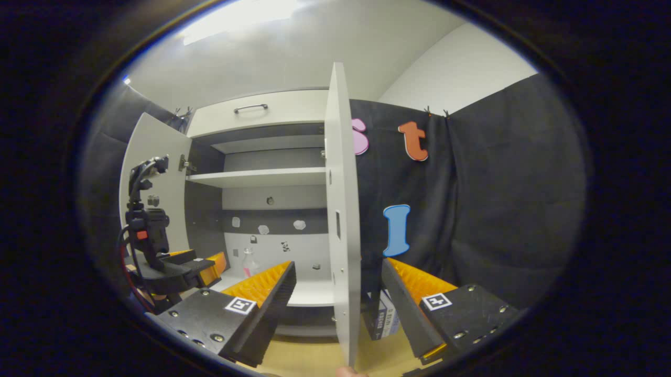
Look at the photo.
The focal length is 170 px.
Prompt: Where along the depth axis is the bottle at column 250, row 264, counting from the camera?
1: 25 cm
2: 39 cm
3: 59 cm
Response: 3: 59 cm

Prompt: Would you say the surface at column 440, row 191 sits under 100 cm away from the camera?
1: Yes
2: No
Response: 1: Yes

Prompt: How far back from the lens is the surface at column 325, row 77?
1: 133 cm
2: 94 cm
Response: 1: 133 cm

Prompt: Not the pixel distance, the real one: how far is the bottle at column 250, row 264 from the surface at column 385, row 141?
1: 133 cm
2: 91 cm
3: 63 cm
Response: 2: 91 cm

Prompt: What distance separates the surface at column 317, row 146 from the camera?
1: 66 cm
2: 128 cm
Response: 1: 66 cm

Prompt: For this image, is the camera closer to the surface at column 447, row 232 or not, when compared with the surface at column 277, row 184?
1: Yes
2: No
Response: 2: No

